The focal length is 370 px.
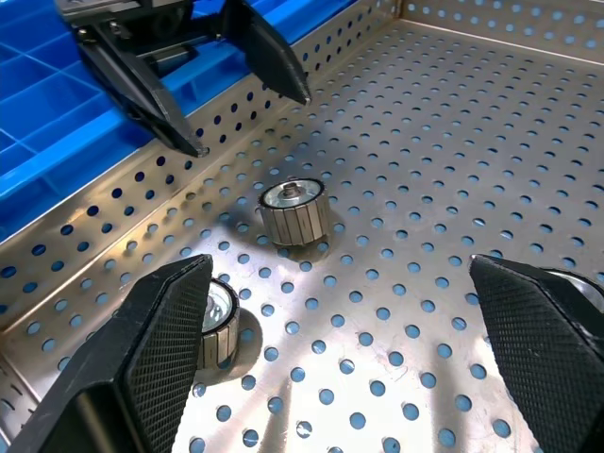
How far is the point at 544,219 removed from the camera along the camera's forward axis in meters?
0.201

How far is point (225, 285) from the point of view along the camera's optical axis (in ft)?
0.558

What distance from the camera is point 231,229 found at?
0.714 ft

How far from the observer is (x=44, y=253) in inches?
7.23

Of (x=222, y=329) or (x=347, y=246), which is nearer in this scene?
(x=222, y=329)

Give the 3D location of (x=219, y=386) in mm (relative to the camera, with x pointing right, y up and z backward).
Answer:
(-33, -69, -162)

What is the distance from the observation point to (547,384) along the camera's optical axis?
70 millimetres

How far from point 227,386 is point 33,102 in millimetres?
236

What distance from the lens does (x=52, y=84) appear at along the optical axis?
10.16 inches

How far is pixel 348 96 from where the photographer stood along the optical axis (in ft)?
0.957

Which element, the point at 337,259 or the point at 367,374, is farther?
the point at 337,259

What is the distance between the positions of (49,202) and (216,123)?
0.108 m

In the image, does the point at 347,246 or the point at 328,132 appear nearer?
the point at 347,246

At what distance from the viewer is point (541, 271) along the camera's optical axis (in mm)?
82

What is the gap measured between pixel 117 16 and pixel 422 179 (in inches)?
7.20

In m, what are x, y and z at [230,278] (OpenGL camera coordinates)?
(-0.035, -0.027, -0.197)

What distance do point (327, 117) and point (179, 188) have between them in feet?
0.392

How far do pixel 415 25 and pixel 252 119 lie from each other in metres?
0.210

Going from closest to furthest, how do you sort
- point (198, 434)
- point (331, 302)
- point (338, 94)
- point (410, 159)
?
1. point (198, 434)
2. point (331, 302)
3. point (410, 159)
4. point (338, 94)

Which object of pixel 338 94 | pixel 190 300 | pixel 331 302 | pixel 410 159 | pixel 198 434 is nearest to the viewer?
pixel 190 300

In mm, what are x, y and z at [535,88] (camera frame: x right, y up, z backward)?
(179, 104, -275)

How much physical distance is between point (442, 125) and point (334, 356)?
18.1cm

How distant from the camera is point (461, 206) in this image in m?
0.212
